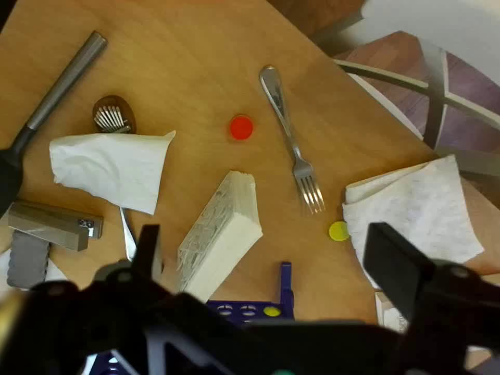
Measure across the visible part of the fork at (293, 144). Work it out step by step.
Real size ≈ 22.0 cm
Edges: (265, 66), (317, 212)
Size in pixels = √((317 − 265)² + (212 − 66)²) = 155 px
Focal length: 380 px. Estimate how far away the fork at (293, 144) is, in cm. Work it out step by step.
Depth = focal length × real size ÷ size in pixels = 380 × 22.0 ÷ 155 = 53.9 cm
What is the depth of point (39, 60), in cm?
51.7
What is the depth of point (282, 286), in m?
0.594
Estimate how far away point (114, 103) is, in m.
0.510
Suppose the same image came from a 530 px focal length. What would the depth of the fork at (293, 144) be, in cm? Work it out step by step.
Depth = focal length × real size ÷ size in pixels = 530 × 22.0 ÷ 155 = 75.2 cm
